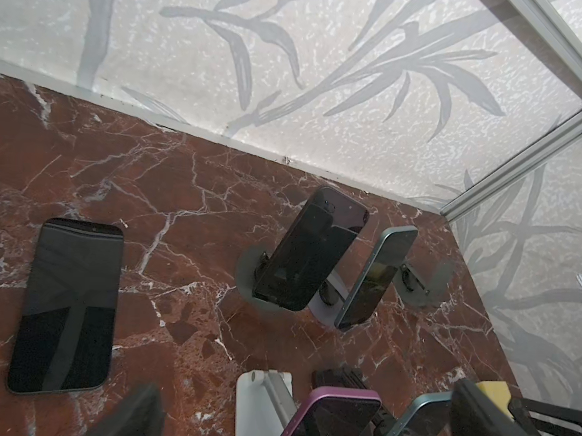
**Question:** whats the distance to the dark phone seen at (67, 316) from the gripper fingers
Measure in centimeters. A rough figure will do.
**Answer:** Around 30 cm

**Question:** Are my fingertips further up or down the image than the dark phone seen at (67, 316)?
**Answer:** Down

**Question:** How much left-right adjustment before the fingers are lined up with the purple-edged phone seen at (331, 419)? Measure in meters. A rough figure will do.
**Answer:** 0.02 m right

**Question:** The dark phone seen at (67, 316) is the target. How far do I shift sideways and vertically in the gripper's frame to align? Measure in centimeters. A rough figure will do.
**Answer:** 21 cm left, 14 cm down

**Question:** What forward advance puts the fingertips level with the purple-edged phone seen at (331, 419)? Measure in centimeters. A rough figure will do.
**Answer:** Around 11 cm

